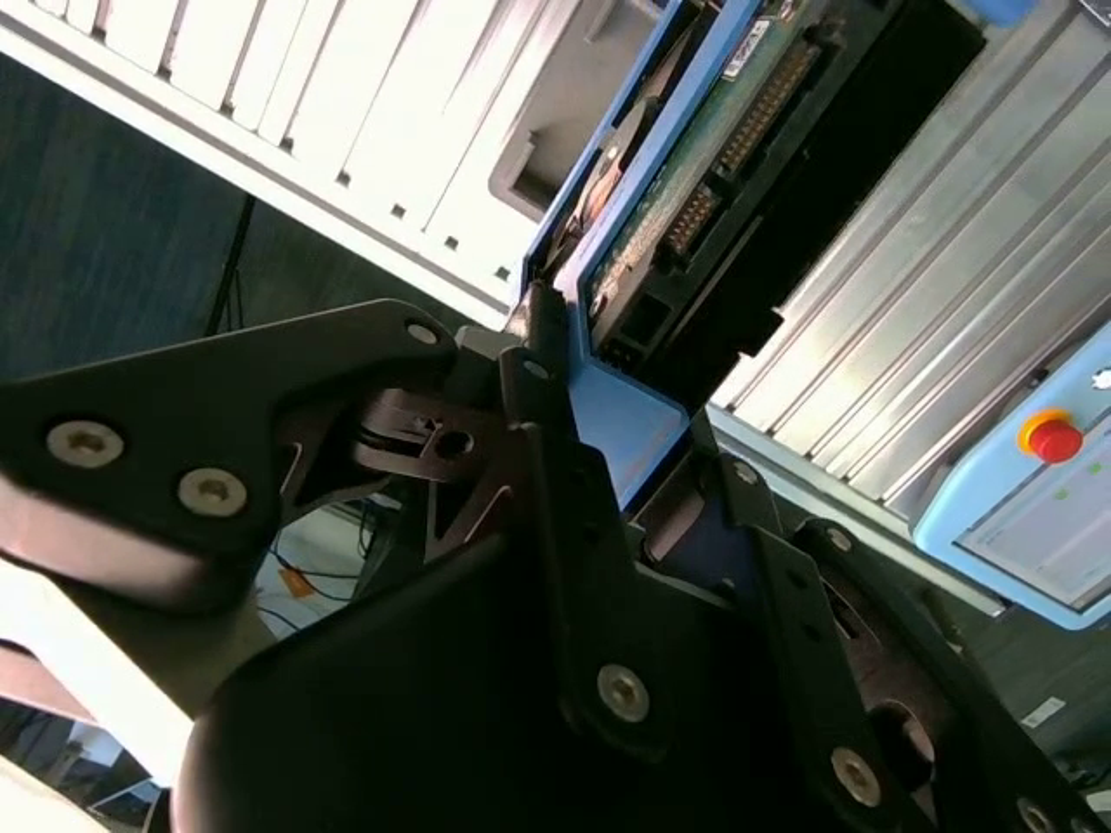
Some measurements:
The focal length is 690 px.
How wide should I open the fingers to get around the red button at (1054, 441) (m)? -> 0.028
Tell me the distance from the viewpoint to the red button at (1054, 441). Report lengths in m. -> 0.455
